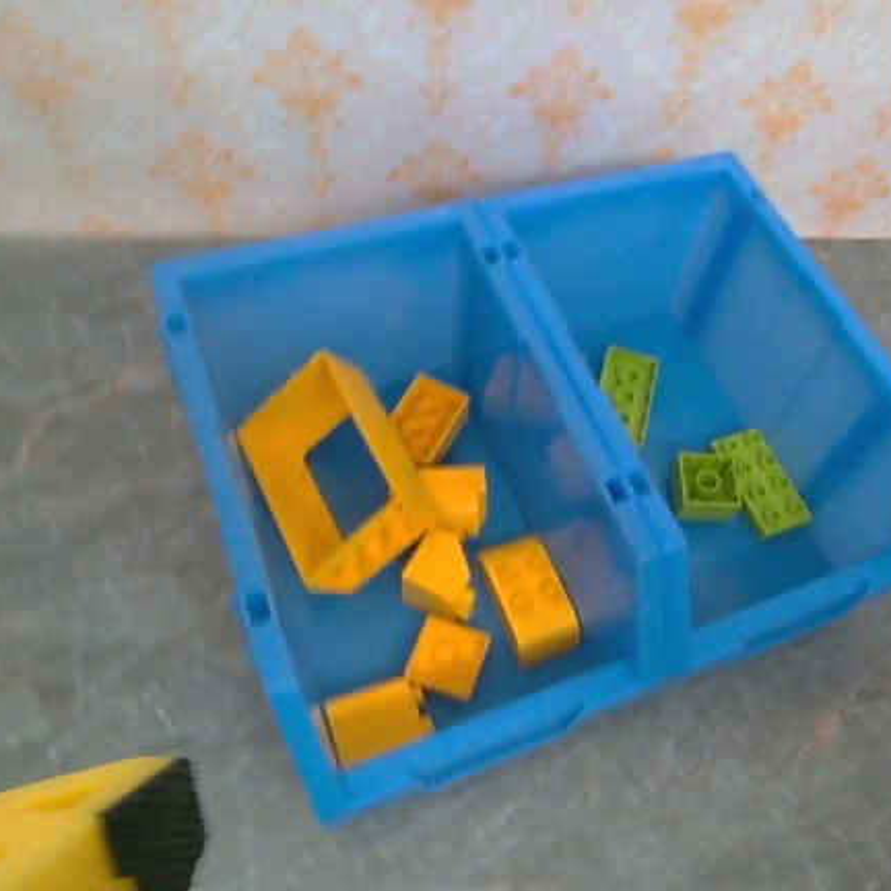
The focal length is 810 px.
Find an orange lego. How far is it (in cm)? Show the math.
Location: (531, 592)
Edges: (511, 542), (554, 654)
Apparent size = sqrt((554 - 511)^2 + (654 - 542)^2) = 120 px
True size: about 5.9 cm
Distance from the camera = focal length * true size / apparent size = 810 * 5.9 / 120 = 39.8 cm
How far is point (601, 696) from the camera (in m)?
0.341
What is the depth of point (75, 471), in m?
0.420
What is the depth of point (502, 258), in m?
0.379
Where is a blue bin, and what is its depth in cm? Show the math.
Location: (502, 298)
Edges: (488, 201), (647, 687)
Apparent size = sqrt((647 - 488)^2 + (687 - 201)^2) = 511 px
True size: about 24.1 cm
Distance from the camera = focal length * true size / apparent size = 810 * 24.1 / 511 = 38.2 cm
